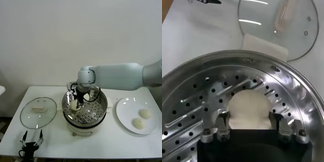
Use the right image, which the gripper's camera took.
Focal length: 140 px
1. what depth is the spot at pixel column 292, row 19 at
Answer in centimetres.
Somewhere near 46.8 centimetres.
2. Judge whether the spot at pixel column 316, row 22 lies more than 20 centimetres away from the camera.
Yep.
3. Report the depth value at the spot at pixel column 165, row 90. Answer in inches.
Roughly 9.4 inches from the viewpoint.
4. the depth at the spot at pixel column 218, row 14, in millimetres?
It's roughly 428 millimetres from the lens.
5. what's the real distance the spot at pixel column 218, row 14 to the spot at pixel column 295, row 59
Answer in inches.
Just about 10.8 inches.
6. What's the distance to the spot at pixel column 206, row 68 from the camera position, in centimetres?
It's about 25.3 centimetres away.
